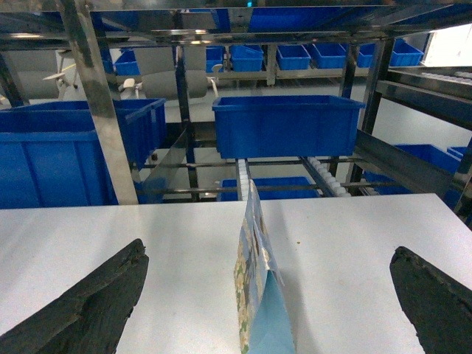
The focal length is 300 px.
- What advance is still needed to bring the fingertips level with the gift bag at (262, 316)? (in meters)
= 0.092
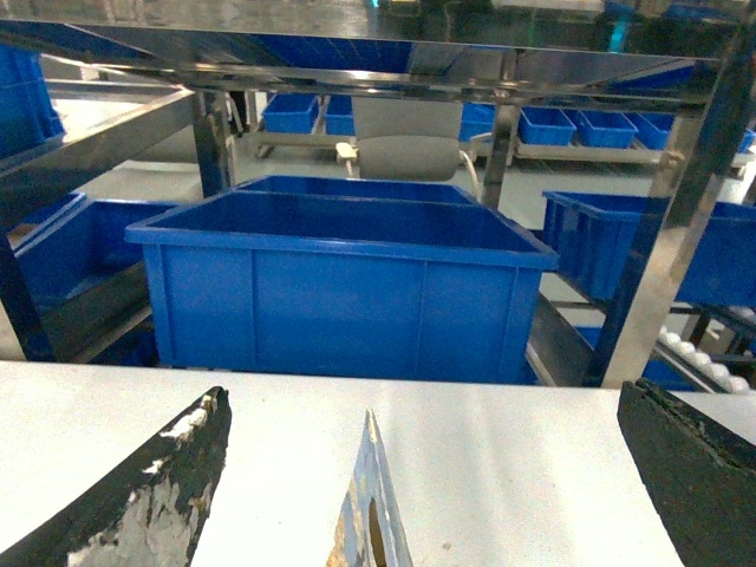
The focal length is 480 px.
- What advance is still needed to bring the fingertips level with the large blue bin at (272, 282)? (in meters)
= 0.379
